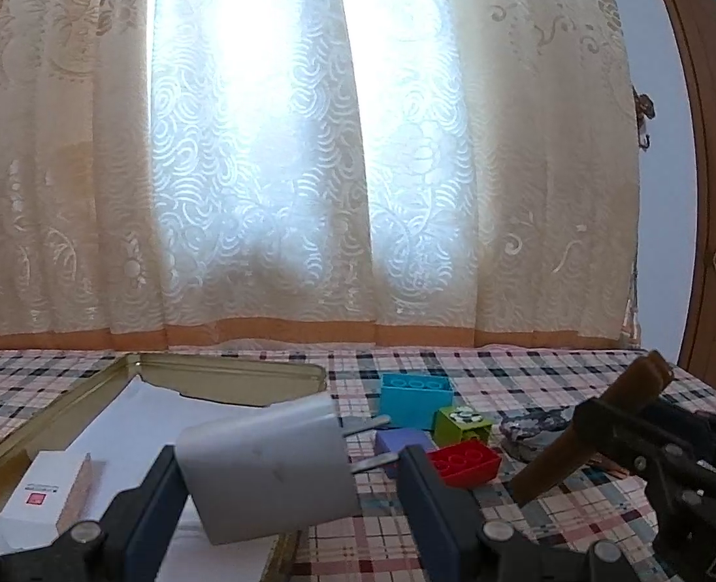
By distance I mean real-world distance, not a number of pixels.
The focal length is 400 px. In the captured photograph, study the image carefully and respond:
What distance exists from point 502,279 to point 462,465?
0.350 metres

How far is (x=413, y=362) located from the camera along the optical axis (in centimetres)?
49.1

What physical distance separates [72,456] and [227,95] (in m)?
0.444

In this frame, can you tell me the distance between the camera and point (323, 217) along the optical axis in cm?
47.8

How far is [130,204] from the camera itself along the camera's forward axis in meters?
0.426

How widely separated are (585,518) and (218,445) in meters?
0.263

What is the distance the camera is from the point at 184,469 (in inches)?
3.62

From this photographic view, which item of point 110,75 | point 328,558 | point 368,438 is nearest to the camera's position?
point 328,558

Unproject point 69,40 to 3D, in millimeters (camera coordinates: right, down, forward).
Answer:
(-365, -372, 362)

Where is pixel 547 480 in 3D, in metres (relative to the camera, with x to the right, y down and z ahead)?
(0.087, 0.078, 0.147)

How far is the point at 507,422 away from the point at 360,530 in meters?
0.159

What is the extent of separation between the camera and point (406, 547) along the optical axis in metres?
0.198

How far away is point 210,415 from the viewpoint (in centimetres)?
32.2

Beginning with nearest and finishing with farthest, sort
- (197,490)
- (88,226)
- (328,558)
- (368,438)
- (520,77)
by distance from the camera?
(197,490) → (328,558) → (368,438) → (88,226) → (520,77)

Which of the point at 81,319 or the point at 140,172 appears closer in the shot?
the point at 140,172

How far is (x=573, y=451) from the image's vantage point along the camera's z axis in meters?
0.135

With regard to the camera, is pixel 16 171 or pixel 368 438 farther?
pixel 16 171

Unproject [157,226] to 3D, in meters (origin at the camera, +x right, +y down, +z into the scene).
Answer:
(-0.239, -0.085, 0.439)

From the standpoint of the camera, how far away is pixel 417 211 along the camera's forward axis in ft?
1.628

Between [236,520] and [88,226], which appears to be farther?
[88,226]

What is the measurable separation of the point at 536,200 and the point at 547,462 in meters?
0.453

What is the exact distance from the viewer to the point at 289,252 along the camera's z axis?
0.500m
